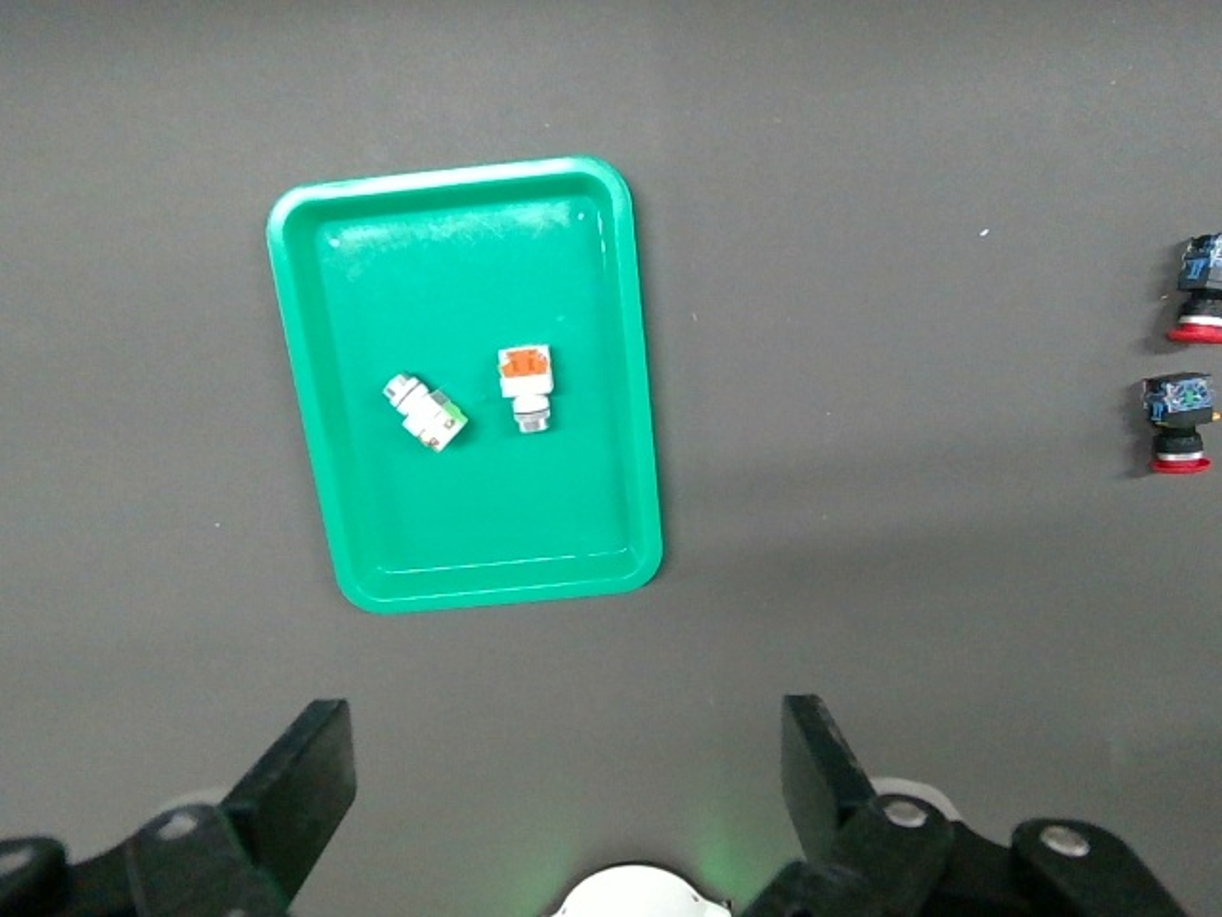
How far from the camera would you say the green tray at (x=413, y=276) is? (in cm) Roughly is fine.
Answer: 56 cm
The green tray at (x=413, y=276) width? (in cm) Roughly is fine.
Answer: 26 cm
